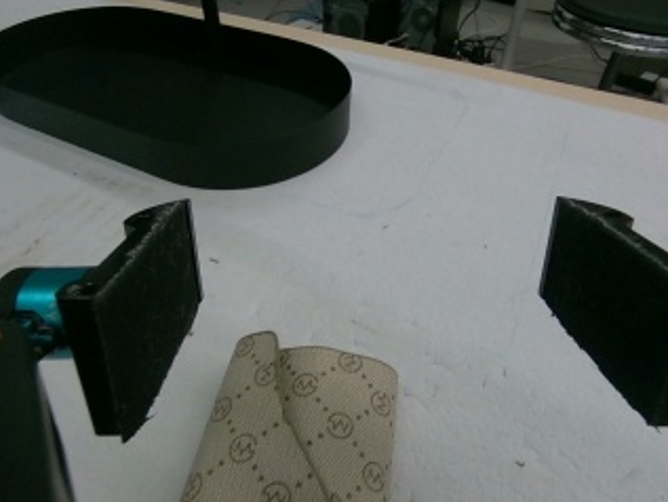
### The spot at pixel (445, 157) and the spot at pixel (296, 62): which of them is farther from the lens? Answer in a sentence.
For the spot at pixel (445, 157) versus the spot at pixel (296, 62), the deeper object is the spot at pixel (296, 62).

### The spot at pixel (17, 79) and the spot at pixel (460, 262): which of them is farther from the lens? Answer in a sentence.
For the spot at pixel (17, 79) versus the spot at pixel (460, 262), the deeper object is the spot at pixel (17, 79).

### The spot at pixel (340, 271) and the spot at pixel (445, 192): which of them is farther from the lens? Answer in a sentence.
For the spot at pixel (340, 271) versus the spot at pixel (445, 192), the deeper object is the spot at pixel (445, 192).

